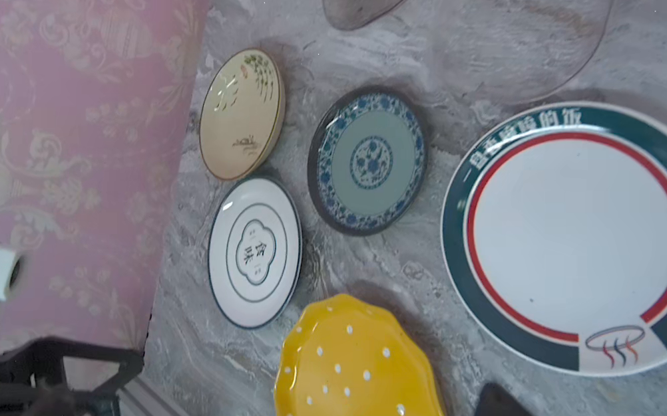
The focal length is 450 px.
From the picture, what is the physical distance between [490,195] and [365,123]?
15.4cm

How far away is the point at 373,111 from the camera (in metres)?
0.489

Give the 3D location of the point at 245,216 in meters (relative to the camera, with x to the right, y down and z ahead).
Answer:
(-0.122, 0.009, 0.608)

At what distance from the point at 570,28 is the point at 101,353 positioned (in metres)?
0.447

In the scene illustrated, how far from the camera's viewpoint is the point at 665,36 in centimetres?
34.4

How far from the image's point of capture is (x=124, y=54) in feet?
2.350

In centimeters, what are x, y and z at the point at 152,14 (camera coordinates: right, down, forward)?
(-32.9, -32.9, 74.6)

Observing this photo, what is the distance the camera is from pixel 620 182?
347 millimetres

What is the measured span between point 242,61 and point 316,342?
1.226 feet

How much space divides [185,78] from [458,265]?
0.626 m

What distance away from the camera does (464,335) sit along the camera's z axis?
414 millimetres

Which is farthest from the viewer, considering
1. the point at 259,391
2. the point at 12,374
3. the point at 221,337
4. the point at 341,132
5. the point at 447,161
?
the point at 221,337

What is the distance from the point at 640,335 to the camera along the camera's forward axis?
328 millimetres

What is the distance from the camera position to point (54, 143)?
0.652m

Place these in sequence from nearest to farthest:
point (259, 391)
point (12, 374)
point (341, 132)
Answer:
1. point (12, 374)
2. point (341, 132)
3. point (259, 391)

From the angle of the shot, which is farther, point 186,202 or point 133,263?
point 133,263

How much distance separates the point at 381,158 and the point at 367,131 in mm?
35

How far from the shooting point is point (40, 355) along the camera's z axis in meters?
0.326

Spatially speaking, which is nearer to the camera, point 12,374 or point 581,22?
point 12,374

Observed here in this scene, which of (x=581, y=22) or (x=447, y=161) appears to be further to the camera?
(x=447, y=161)

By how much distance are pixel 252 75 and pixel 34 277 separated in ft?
1.476

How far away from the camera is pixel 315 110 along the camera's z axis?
21.72 inches

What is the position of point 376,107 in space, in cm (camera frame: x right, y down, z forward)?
(4.4, -10.3, 48.7)
